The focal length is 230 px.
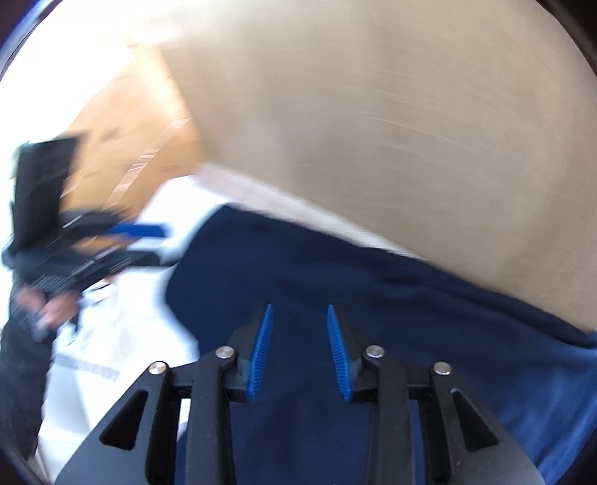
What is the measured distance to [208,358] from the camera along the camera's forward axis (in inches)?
2.64

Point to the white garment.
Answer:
(111,354)

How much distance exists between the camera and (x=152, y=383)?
0.176ft

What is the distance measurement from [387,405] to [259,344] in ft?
0.161

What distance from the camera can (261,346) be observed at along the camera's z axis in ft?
0.260

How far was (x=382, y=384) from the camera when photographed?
56 mm

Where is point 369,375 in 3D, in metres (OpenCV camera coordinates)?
(0.023, 0.041, 0.064)

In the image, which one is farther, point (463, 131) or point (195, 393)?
point (463, 131)

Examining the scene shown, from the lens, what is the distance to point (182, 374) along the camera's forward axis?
64 millimetres

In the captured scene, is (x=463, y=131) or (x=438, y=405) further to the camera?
(x=463, y=131)

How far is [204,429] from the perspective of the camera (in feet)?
0.131

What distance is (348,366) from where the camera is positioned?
0.218 feet

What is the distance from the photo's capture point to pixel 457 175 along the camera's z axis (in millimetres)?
156

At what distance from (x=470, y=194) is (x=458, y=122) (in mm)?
65

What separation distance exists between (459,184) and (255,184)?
1.030 feet

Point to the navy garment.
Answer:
(298, 261)

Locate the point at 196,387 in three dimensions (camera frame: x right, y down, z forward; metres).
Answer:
(-0.030, 0.041, 0.054)

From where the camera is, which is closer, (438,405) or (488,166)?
(438,405)

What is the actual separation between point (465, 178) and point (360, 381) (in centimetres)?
18.0
